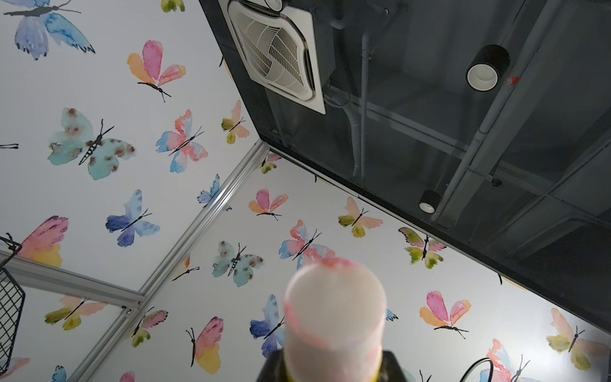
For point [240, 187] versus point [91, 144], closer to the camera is point [91, 144].
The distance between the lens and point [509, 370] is 62 centimeters.
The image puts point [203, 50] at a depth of 66 centimeters.
